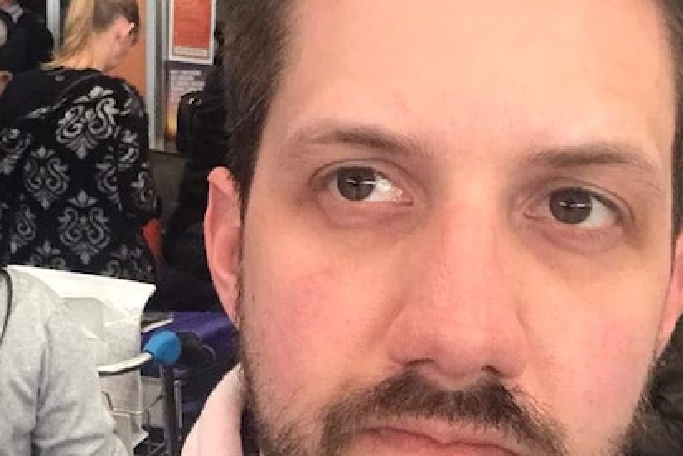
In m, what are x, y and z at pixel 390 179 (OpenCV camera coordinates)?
(0.03, -0.03, 0.83)

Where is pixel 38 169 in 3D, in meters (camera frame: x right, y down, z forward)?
(-0.84, -0.16, 3.46)

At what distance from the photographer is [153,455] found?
260cm

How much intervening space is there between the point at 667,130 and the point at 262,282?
32 cm

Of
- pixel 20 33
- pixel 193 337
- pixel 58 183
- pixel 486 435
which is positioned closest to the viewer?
pixel 486 435

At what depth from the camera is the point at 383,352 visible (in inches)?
31.2

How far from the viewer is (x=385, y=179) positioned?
83 cm

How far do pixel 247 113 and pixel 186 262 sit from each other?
8.78ft

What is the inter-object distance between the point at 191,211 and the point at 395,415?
290cm

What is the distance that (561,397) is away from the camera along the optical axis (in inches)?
32.0

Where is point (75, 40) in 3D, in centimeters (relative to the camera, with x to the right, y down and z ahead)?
(-79, -56, 370)

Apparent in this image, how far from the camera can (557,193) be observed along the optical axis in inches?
32.9

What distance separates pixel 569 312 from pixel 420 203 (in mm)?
121

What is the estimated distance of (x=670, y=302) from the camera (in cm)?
98

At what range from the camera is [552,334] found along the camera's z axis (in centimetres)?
82

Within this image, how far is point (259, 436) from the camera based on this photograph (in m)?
0.84

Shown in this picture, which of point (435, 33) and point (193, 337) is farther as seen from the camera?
point (193, 337)

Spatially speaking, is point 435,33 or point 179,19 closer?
point 435,33

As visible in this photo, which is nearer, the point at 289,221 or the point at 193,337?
the point at 289,221

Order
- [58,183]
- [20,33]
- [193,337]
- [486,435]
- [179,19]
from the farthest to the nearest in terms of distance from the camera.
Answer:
1. [20,33]
2. [179,19]
3. [58,183]
4. [193,337]
5. [486,435]

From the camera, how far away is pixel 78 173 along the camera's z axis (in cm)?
346

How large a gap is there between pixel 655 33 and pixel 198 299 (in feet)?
8.51

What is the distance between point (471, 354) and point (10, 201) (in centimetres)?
292
